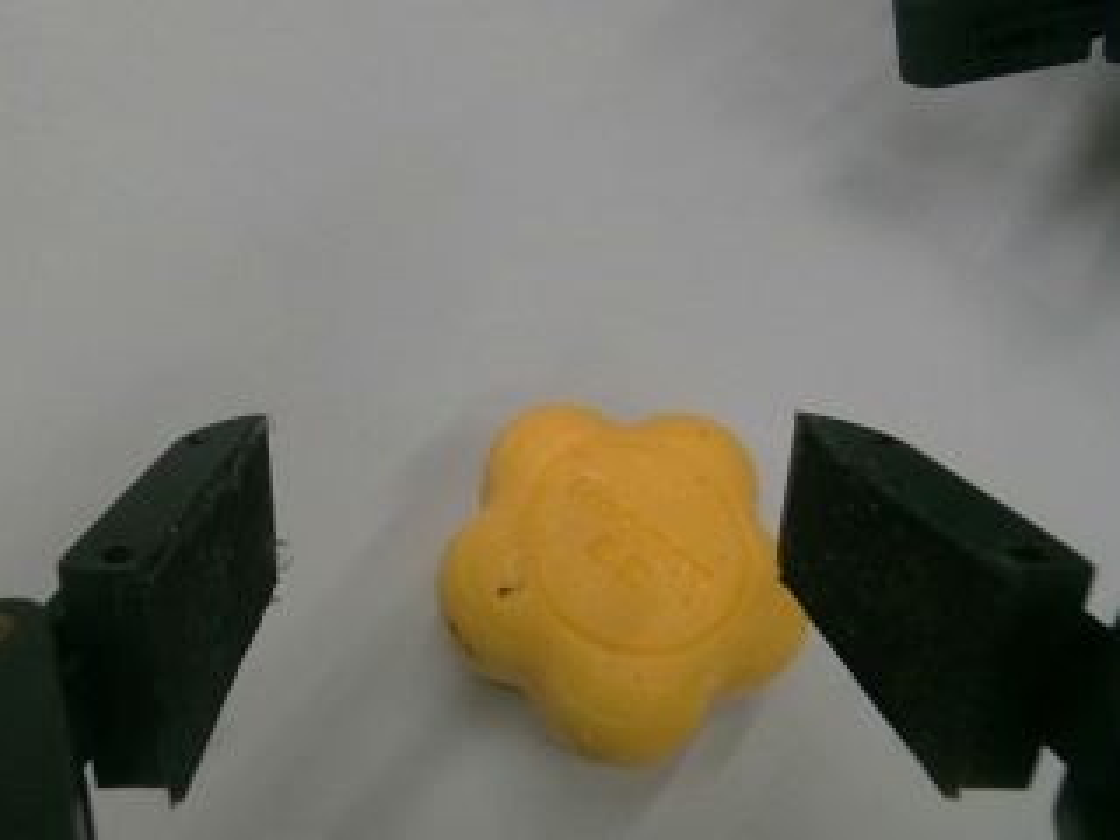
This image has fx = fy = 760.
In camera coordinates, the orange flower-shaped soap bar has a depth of 12.5 cm.
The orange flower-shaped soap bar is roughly 6.1 cm across.
